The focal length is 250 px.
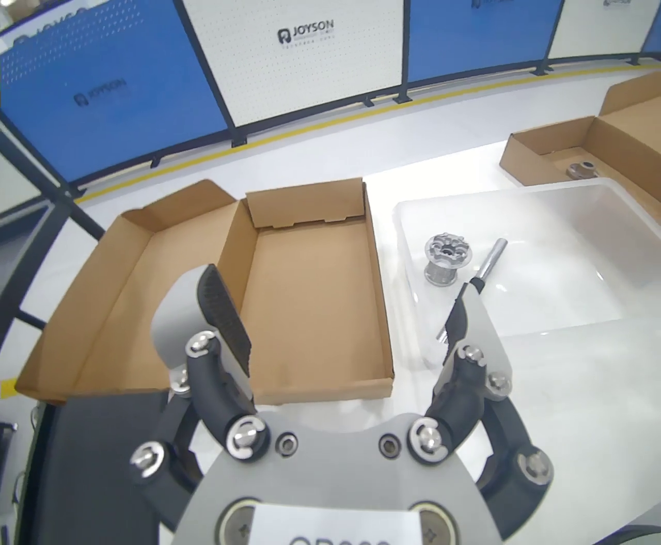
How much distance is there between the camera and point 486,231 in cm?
36.4

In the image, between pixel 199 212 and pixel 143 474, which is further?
pixel 199 212

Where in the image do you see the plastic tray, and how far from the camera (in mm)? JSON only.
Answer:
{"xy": [569, 268], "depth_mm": 328}

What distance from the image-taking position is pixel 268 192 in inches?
16.22

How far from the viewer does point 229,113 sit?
1.565 meters

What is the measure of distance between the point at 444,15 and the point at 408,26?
0.275 meters

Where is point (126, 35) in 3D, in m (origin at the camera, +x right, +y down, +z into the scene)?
(-1.018, -1.229, 1.125)

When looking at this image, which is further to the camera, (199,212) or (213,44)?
(213,44)

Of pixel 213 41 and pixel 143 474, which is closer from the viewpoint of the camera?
pixel 143 474

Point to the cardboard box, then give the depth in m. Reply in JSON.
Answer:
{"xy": [305, 204], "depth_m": 0.418}

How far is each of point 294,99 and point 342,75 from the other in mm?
356

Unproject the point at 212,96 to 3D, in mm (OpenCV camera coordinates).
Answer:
(-694, -1101, 1465)

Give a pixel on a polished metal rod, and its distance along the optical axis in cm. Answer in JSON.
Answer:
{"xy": [490, 258], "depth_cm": 34.5}

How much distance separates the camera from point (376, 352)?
310 millimetres

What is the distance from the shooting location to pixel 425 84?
1.799m

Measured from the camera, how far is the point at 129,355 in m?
0.311

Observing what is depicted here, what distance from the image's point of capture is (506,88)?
1758mm

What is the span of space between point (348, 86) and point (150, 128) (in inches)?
52.31

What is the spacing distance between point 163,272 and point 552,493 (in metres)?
0.546

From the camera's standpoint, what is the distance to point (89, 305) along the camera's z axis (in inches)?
14.22
